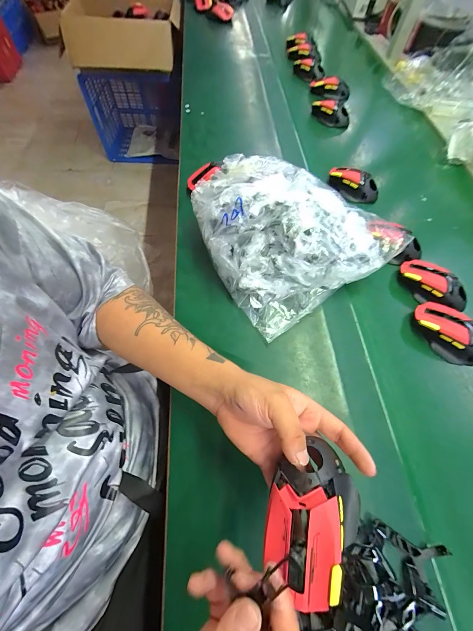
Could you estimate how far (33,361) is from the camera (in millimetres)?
227

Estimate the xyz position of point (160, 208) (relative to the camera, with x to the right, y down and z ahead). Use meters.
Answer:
(-0.452, -0.631, 1.529)

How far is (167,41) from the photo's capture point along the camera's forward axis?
1.134 meters

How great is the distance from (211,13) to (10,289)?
54.14 inches

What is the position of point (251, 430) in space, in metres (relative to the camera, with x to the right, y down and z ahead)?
(0.016, 0.120, 0.271)

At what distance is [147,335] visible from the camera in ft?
1.093

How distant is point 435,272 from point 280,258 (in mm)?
267

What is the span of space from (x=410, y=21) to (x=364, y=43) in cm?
25.5

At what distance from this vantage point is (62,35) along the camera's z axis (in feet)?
3.667

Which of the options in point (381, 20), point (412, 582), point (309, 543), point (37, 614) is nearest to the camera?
point (309, 543)

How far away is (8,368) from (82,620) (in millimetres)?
338

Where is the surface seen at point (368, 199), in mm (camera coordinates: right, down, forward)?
(280, -246, 551)

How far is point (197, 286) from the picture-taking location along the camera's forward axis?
46.8 centimetres

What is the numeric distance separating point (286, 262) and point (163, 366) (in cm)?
24.2

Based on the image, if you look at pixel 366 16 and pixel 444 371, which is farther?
pixel 366 16

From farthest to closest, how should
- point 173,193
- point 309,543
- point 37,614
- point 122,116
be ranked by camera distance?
1. point 122,116
2. point 173,193
3. point 37,614
4. point 309,543

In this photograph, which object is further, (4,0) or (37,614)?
(4,0)

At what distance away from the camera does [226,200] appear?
1.376ft

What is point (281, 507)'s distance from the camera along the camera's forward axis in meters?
0.218

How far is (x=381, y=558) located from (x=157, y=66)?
168.3 cm

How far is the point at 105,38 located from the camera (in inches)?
45.28

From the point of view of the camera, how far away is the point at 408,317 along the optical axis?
440 millimetres

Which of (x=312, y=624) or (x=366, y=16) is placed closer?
(x=312, y=624)
